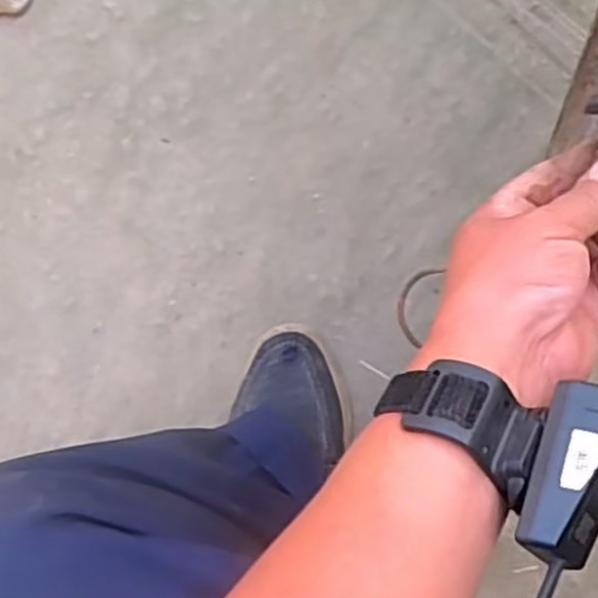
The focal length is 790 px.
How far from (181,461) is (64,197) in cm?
35.2

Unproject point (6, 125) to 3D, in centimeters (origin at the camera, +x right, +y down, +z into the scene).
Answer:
(-25.8, -15.1, 74.1)

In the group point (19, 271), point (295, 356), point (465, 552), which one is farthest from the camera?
point (19, 271)

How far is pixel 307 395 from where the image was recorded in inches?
26.58

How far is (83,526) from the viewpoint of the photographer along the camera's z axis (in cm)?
29.3

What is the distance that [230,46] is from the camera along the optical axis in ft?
2.350

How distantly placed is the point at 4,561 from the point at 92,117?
532mm

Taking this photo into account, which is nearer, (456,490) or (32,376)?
(456,490)

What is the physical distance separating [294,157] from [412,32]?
0.143 m

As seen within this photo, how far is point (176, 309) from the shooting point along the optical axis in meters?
0.737

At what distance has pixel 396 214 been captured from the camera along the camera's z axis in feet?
2.308

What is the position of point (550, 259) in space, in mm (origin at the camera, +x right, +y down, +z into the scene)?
(108, -17, 338)

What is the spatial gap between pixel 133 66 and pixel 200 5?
7.8cm

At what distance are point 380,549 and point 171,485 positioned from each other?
0.168 meters

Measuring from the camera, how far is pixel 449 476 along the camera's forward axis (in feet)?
0.979

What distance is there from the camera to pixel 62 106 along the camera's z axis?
73.6 centimetres

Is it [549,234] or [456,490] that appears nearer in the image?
[456,490]

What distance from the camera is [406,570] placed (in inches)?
10.86

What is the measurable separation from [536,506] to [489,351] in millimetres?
70

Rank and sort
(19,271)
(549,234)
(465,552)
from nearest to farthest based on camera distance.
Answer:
(465,552)
(549,234)
(19,271)

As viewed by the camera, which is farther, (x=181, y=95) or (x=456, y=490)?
(x=181, y=95)

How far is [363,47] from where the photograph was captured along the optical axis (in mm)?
699

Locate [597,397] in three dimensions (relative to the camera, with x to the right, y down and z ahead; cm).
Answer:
(11.8, 3.9, 30.3)
